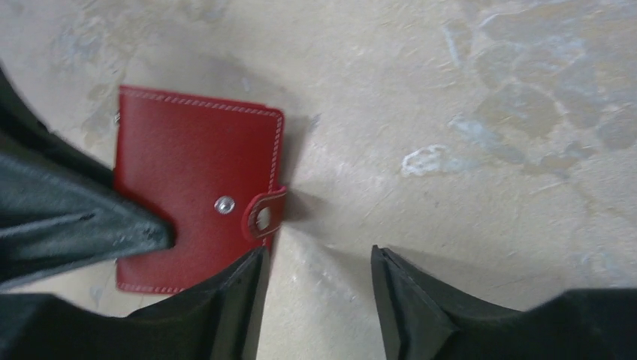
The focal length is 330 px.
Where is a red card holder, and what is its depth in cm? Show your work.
Position in the image: (200, 142)
Edges: (114, 187), (284, 198)
Size in the image = √((284 - 114)² + (198 - 187)²) = 170 px
Physical size ≈ 8.2 cm
Distance = focal length · physical size / size in the image = 330 · 8.2 / 170 = 15.9 cm
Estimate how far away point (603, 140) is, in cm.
11.9
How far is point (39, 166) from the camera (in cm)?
13.7
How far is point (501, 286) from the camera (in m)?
0.133
